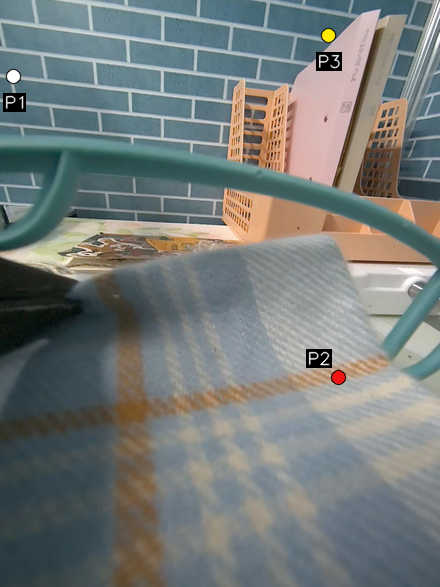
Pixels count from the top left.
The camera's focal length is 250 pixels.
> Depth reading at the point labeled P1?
479 mm
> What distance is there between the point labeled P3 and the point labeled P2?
735 mm
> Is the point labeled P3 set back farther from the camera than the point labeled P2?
Yes
